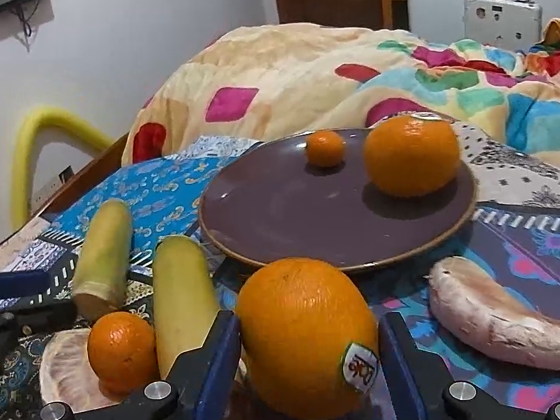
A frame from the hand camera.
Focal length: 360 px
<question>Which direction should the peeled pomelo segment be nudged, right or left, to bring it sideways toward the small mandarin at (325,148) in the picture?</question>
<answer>left</answer>
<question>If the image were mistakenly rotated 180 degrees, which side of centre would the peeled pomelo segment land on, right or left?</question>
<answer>left</answer>
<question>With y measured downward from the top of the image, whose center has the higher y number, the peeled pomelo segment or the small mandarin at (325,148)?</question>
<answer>the peeled pomelo segment</answer>
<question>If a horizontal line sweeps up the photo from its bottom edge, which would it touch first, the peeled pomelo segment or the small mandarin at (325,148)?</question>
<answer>the peeled pomelo segment</answer>
